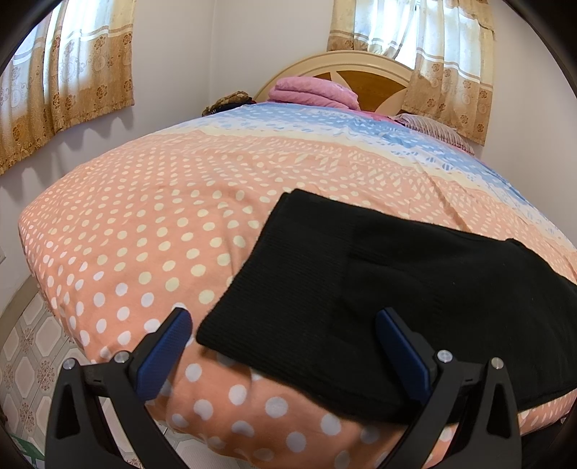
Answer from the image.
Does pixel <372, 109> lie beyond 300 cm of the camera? no
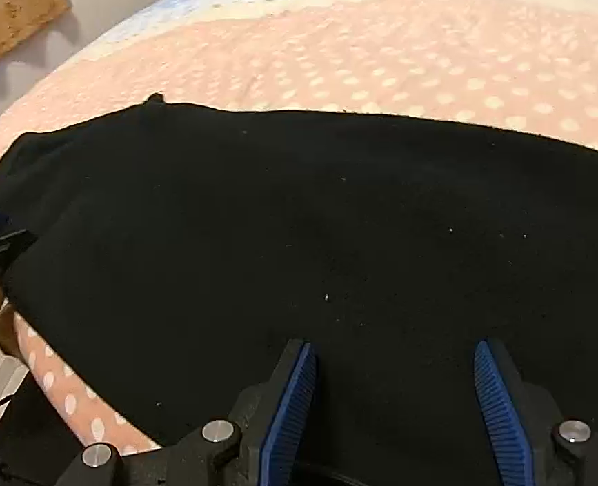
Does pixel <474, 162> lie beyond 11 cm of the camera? yes
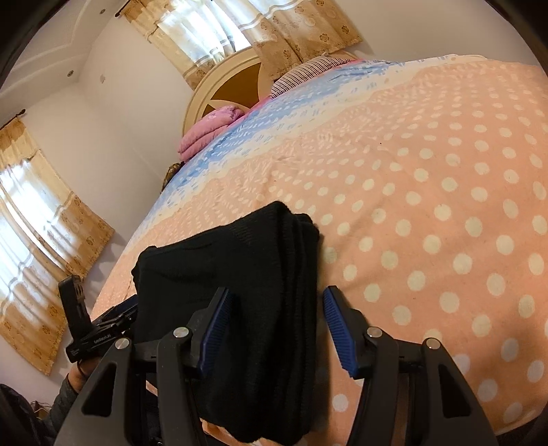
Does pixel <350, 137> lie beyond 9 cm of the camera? yes
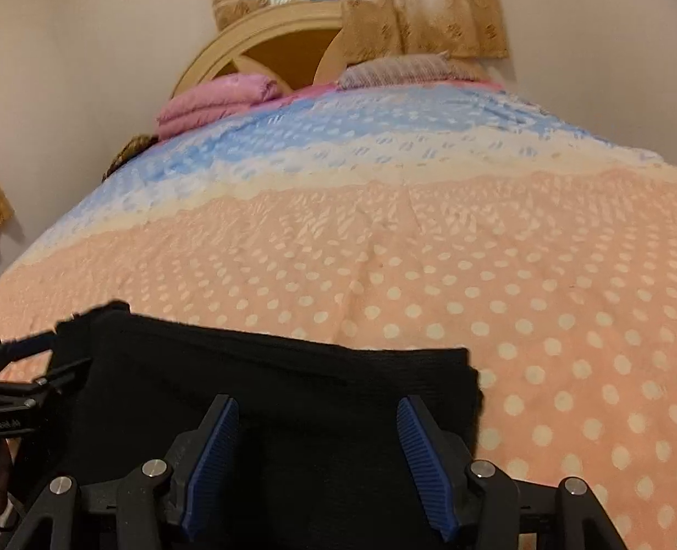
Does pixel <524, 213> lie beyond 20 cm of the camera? yes
